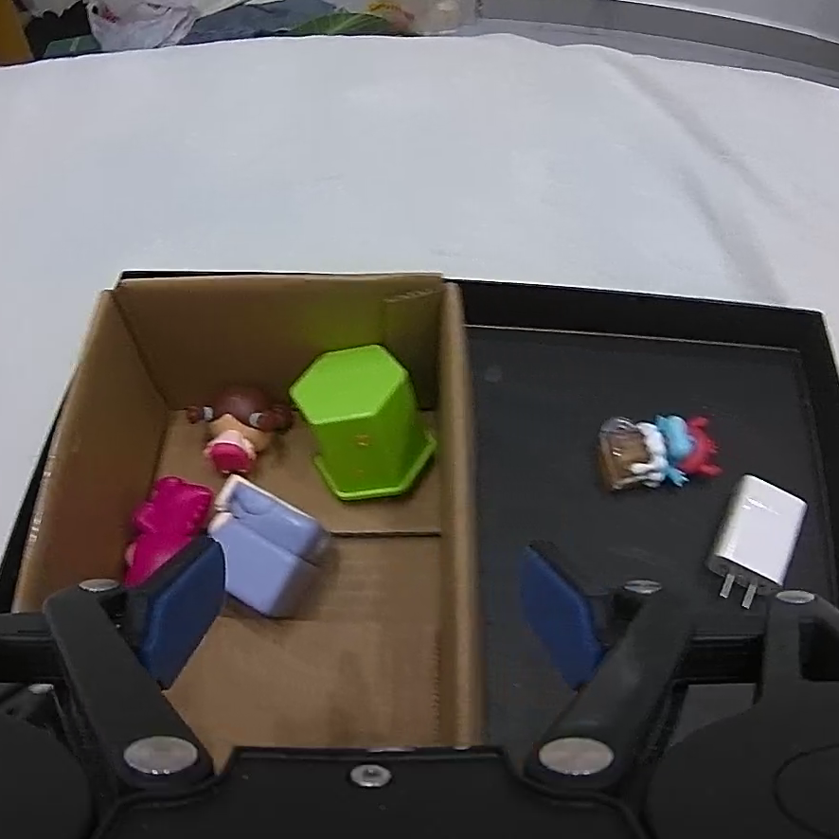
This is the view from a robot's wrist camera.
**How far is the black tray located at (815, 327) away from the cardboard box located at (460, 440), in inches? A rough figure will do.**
about 10 inches

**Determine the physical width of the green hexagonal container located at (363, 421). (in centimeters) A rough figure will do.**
about 5 centimeters

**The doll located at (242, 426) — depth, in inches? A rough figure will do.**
about 13 inches

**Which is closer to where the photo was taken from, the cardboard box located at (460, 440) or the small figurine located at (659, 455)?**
the cardboard box

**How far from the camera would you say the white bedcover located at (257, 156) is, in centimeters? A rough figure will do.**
about 49 centimeters

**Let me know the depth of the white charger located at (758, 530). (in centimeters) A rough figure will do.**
about 29 centimeters

